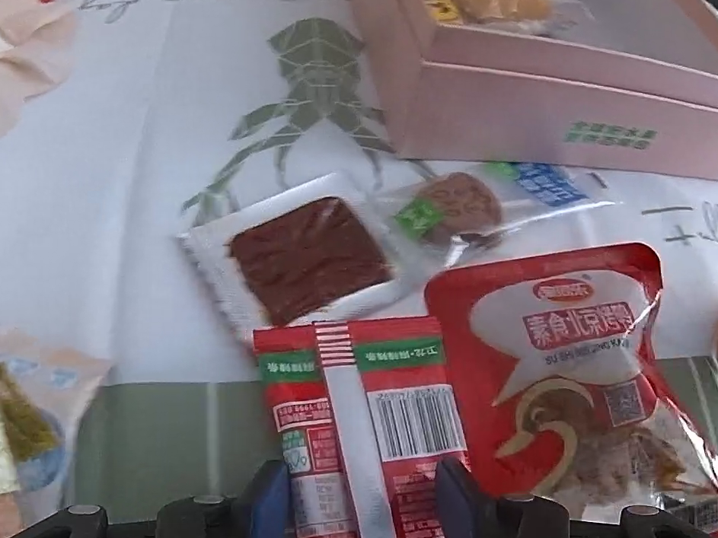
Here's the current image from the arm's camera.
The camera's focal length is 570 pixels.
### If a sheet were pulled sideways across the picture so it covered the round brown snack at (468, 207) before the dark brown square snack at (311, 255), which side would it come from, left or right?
Right.

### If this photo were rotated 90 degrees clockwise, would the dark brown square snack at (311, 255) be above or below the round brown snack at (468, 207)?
Above.

